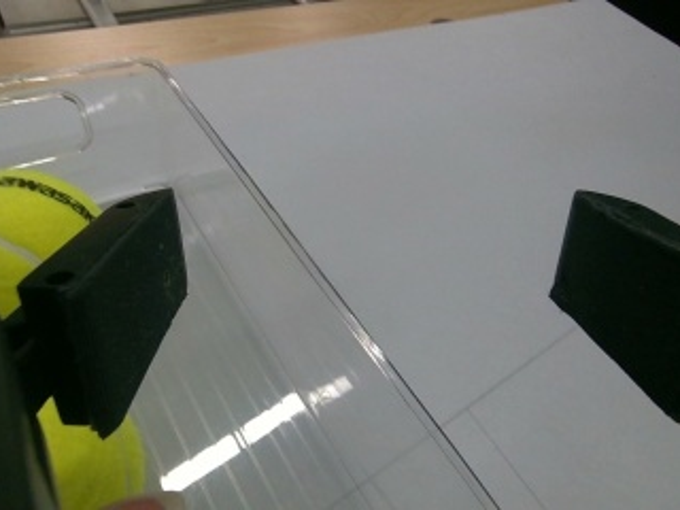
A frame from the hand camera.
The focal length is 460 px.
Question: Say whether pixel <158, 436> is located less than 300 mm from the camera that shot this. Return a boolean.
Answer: true

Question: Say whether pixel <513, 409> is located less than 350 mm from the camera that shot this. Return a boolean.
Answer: true

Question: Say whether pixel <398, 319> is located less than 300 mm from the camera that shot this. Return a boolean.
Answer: true

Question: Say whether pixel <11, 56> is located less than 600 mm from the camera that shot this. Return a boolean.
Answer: true

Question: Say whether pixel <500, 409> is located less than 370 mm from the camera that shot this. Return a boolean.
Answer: true

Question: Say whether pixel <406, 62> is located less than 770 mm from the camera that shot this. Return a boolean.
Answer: true

